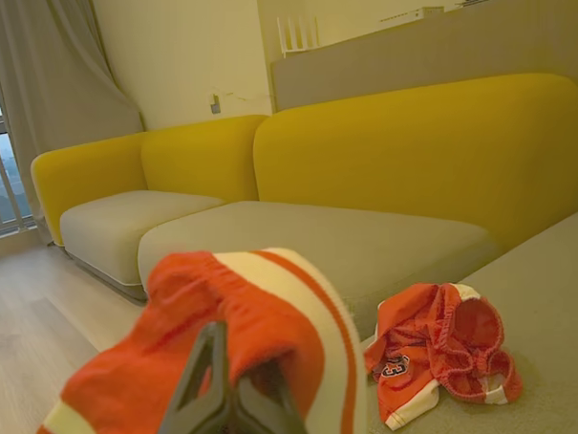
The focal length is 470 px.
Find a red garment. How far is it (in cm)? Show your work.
Position in the image: (436, 348)
Endpoints: (422, 284), (448, 390)
Apparent span = √((448 - 422)² + (390 - 284)²) = 109 px
True span ≈ 13.6 cm
Distance from the camera = focal length × true span / apparent span = 470 × 13.6 / 109 = 58.6 cm
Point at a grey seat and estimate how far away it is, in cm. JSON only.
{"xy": [376, 252], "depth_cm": 106.8}
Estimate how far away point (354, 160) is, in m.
1.525
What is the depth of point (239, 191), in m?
2.106
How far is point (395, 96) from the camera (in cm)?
142.5
